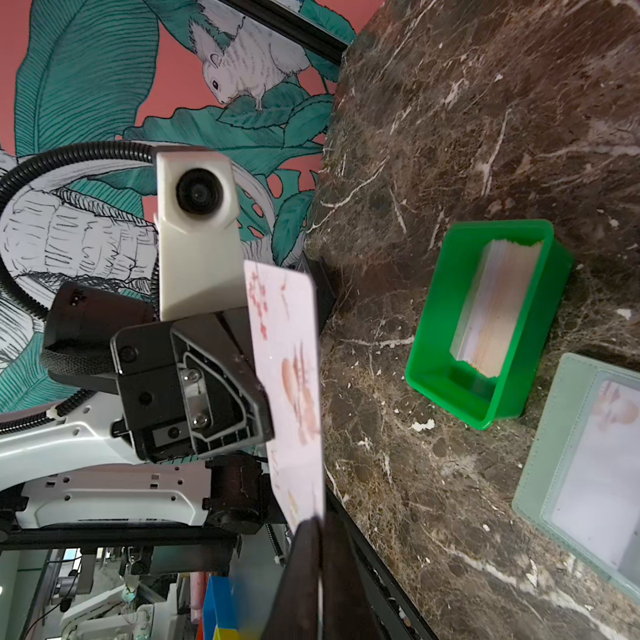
The green tray is at a depth of 27.9 centimeters.
The card at pixel (294, 438) is at a depth of 9.8 centimeters.
To fit around the green tray, the fingers should spread 9.4 centimeters.
